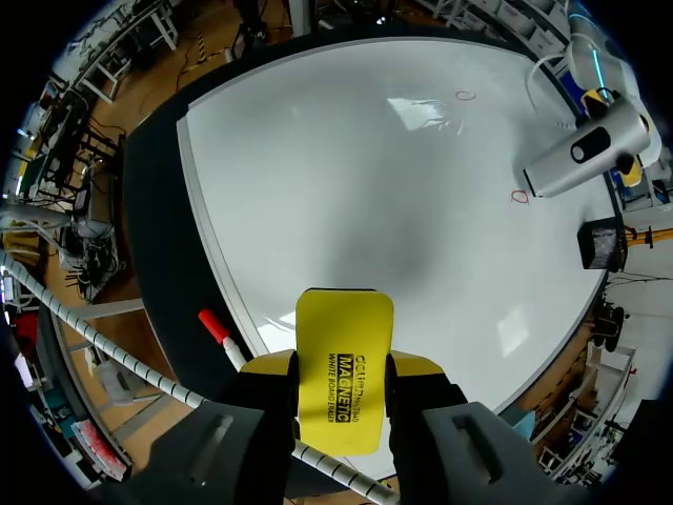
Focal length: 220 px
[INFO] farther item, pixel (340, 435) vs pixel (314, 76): pixel (314, 76)
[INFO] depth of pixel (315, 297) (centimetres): 10.1
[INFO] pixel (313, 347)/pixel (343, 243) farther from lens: pixel (343, 243)
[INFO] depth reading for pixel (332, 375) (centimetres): 9.7
